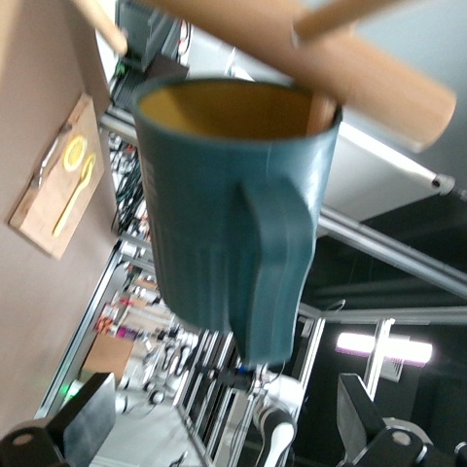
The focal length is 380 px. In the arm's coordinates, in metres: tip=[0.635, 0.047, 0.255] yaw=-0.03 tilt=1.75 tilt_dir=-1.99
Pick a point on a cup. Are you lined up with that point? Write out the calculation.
Cup: pixel (234, 172)
Spot straight below the gripper: left of the image
Error right in the image: about 0.082 m
Error up in the image: about -0.017 m
Image right, in the arm's axes = (cos(yaw), sin(yaw)) = (cos(-0.03), sin(-0.03)) = (1.000, -0.030)
Image up, in the arm's axes = (-sin(yaw), cos(yaw)) = (0.030, 1.000)
Move = error right * image right + error up * image up = 0.082 * (1.000, -0.030) + (-0.017) * (0.030, 1.000) = (0.081, -0.019) m
Goal = tip + move = (0.635, 0.047) + (0.081, -0.019) = (0.716, 0.028) m
Distance to move = sqrt(0.081^2 + (-0.019)^2) = 0.083 m
Lined up (within 0.02 m)? 0.083 >= 0.02, so no
